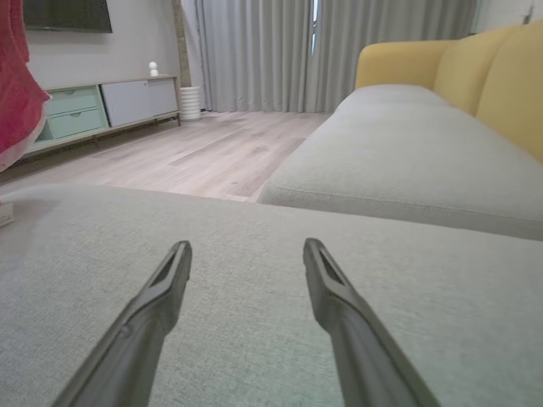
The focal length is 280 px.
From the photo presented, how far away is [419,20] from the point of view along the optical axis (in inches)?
113.16

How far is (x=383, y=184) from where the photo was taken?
0.505 meters

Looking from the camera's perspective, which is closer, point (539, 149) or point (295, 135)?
point (539, 149)

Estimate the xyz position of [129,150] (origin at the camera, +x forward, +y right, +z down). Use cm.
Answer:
(213.3, -111.8, -42.3)

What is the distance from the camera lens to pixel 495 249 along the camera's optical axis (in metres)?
0.273

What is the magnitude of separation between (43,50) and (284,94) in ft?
7.968

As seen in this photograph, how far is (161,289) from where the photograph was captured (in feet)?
0.252

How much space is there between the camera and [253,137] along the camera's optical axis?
2.401 meters

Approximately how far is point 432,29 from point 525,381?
3511 mm

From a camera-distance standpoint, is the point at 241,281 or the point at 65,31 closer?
the point at 241,281

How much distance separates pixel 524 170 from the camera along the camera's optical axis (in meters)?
0.555

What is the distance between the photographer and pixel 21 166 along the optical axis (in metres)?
1.832

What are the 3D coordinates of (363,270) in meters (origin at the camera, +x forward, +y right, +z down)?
(0.232, 0.074, 0.055)

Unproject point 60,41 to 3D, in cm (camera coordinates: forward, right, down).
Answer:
(202.4, -159.8, -124.2)

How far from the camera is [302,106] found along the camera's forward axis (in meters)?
3.514

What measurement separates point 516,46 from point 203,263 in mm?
1318

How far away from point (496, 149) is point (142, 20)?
317.4 cm

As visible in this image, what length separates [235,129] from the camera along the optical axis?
2.740 m

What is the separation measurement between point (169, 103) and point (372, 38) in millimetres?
2150

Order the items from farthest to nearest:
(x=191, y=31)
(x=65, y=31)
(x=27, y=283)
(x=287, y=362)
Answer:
1. (x=191, y=31)
2. (x=65, y=31)
3. (x=27, y=283)
4. (x=287, y=362)

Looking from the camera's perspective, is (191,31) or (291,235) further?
(191,31)

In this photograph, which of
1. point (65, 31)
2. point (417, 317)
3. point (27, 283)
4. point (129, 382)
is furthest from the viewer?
point (65, 31)

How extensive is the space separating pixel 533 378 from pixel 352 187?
38.2 cm
